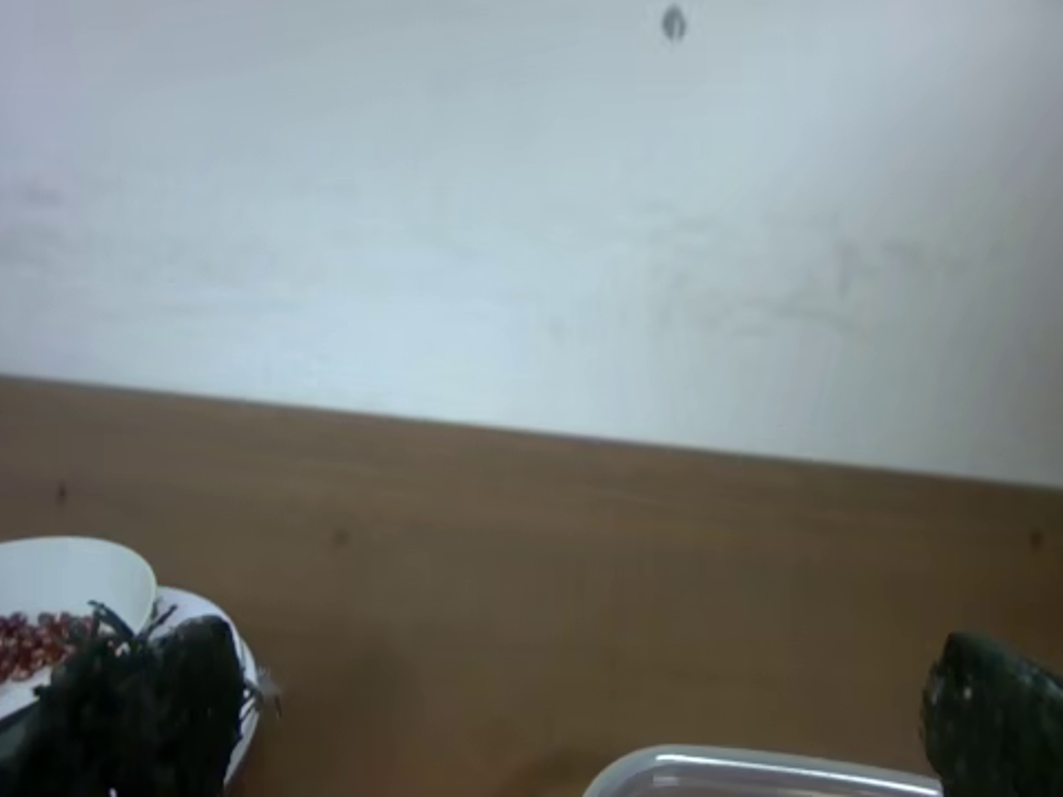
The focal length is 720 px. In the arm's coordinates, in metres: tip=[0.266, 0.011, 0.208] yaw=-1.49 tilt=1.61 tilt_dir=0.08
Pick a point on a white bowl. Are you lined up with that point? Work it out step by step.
White bowl: at (47, 574)
Spot straight below the gripper: below the image
Offset right in the image ~ -0.244 m
Offset up in the image ~ 0.194 m
Image right, in the arm's axes = (cos(yaw), sin(yaw)) = (cos(-1.49), sin(-1.49)) = (0.081, -0.997)
Image up, in the arm's axes = (-sin(yaw), cos(yaw)) = (0.997, 0.081)
Move = offset right * image right + offset up * image up = -0.244 * (0.081, -0.997) + 0.194 * (0.997, 0.081) = (0.174, 0.259) m
Goal = tip + move = (0.266, 0.011) + (0.174, 0.259) = (0.440, 0.270) m
Distance to move = sqrt(0.174**2 + 0.259**2) = 0.312 m
Lined up (within 0.02 m)? 0.312 >= 0.02, so no
